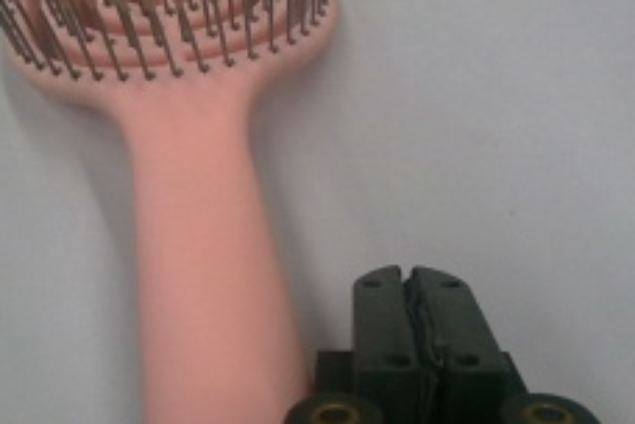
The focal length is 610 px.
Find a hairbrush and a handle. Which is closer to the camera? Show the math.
Hairbrush: pixel (154, 32), depth: about 11.5 cm
Handle: pixel (221, 338), depth: about 8.7 cm
Comparison: 8.7 < 11.5
Closer to the camera: handle
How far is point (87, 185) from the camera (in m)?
0.122
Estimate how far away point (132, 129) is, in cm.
11.1
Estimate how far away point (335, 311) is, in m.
0.115
